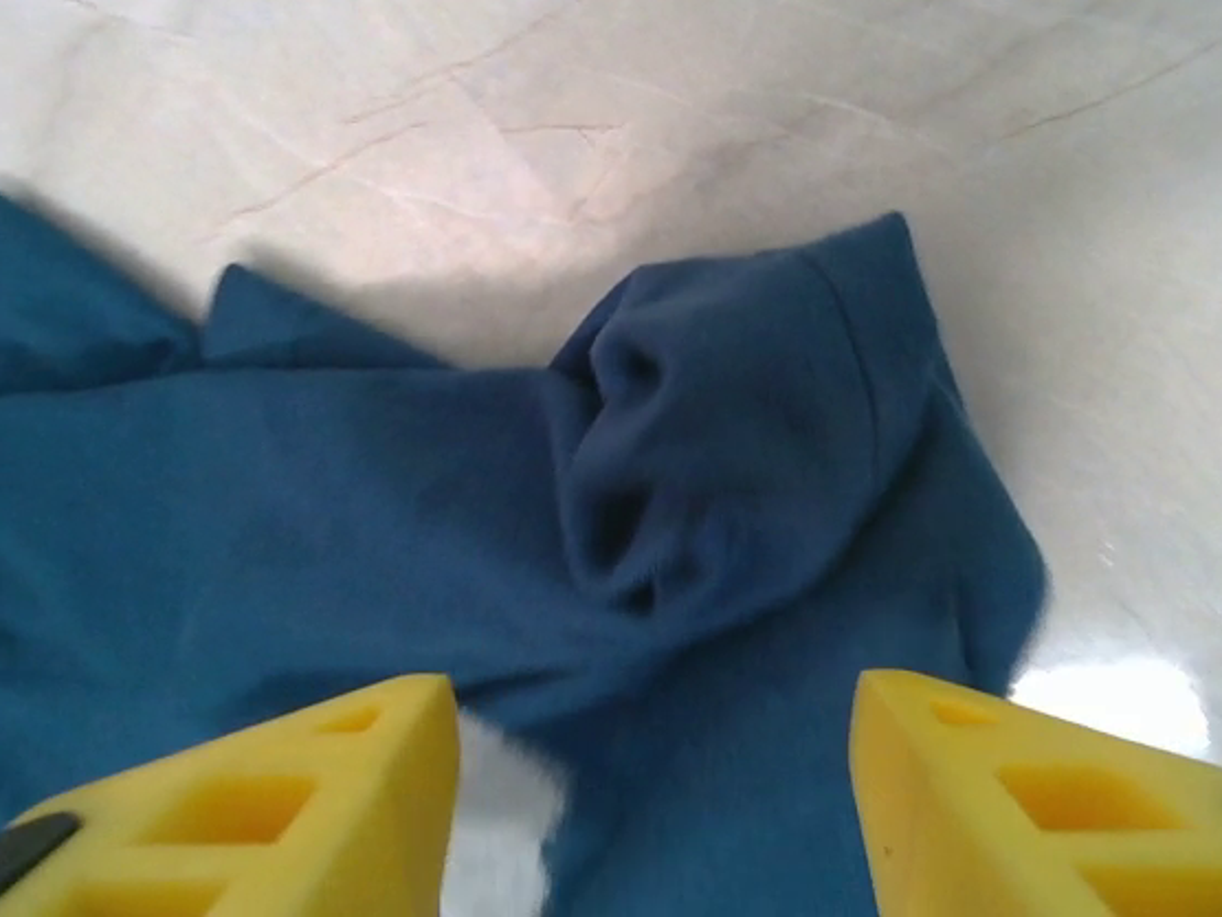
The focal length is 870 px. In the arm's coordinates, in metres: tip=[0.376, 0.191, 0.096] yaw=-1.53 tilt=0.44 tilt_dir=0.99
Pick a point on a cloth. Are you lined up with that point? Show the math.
Cloth: pixel (656, 542)
Where the gripper would land: (744, 574)
Offset right in the image ~ -0.014 m
Offset up in the image ~ 0.004 m
Image right, in the arm's axes = (cos(yaw), sin(yaw)) = (cos(-1.53), sin(-1.53)) = (0.041, -0.999)
Image up, in the arm's axes = (-sin(yaw), cos(yaw)) = (0.999, 0.041)
Move = offset right * image right + offset up * image up = -0.014 * (0.041, -0.999) + 0.004 * (0.999, 0.041) = (0.003, 0.014) m
Goal = tip + move = (0.376, 0.191) + (0.003, 0.014) = (0.379, 0.205) m
Length of the move = sqrt(0.003**2 + 0.014**2) = 0.014 m
Lined up (within 0.02 m)? 0.014 < 0.02, so yes
